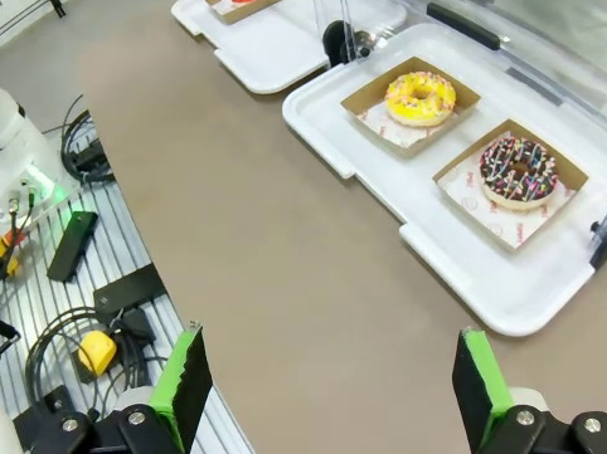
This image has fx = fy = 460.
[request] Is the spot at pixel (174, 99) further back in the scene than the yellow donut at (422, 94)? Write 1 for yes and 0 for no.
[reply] 1
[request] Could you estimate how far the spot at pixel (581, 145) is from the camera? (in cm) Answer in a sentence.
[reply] In camera coordinates, the spot at pixel (581, 145) has a depth of 50.9 cm.
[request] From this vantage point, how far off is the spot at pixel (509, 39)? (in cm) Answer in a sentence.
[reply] The spot at pixel (509, 39) is at a depth of 36.7 cm.
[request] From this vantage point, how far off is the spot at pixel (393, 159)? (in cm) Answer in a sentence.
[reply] The spot at pixel (393, 159) lies at roughly 56.5 cm from the camera.
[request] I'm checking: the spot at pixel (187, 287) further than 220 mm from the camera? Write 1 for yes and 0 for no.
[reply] 1
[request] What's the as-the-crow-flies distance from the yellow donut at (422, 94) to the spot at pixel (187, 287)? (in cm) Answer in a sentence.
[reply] Taking depth into account, the yellow donut at (422, 94) and the spot at pixel (187, 287) are 39.5 cm apart.
